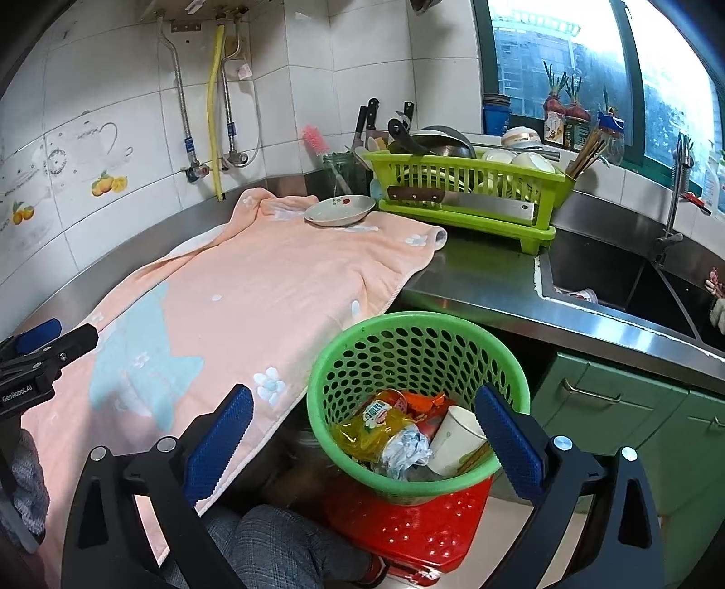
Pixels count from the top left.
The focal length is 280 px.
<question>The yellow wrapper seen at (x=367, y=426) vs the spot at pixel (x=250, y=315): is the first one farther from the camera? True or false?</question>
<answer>false</answer>
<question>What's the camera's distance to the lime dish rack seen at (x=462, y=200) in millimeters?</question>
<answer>485 millimetres, roughly.</answer>
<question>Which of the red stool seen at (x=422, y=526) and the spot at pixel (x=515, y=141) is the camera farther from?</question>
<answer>The spot at pixel (x=515, y=141).</answer>
